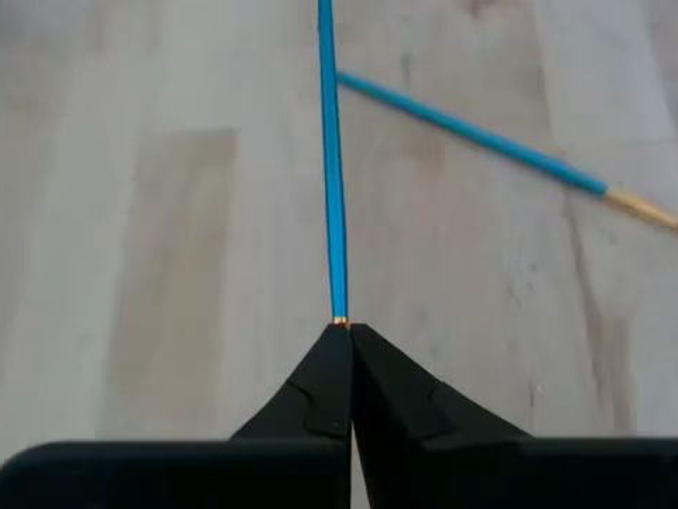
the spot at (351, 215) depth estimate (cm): 19.3
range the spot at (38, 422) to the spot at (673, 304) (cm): 24.5
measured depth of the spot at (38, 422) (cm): 17.2
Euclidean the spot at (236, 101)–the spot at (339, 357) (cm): 16.7
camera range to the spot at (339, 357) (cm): 8.6
